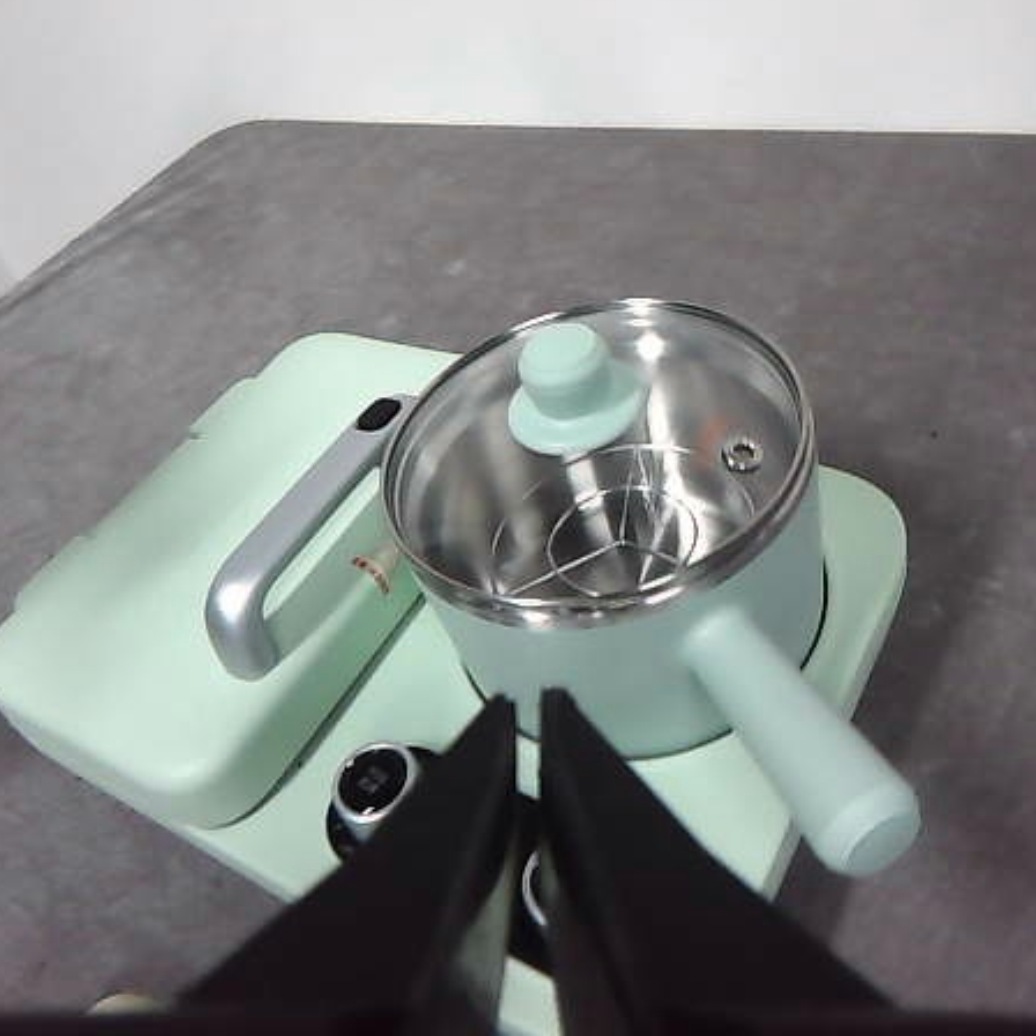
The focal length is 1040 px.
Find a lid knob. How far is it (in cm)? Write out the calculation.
Location: (579, 398)
Edge pixels: (523, 353), (611, 441)
Apparent size = sqrt((611 - 523)**2 + (441 - 353)**2) = 124 px
Physical size ~ 4.3 cm
Depth = focal length * physical size / apparent size = 1040 * 4.3 / 124 = 36.1 cm
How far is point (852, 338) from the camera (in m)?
0.596
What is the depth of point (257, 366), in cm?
74.2
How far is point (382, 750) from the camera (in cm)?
38.8
